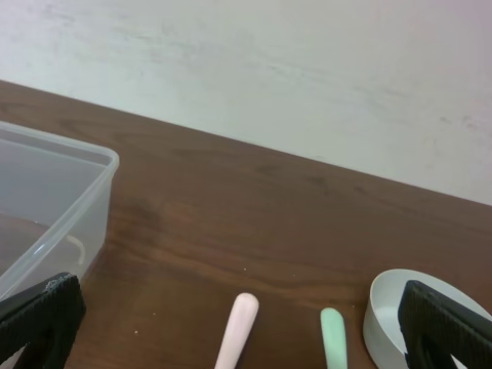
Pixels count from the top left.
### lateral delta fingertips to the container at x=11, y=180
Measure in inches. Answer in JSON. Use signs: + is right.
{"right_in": -8.8}

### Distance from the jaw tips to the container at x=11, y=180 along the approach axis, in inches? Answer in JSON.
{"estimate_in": 8.8}

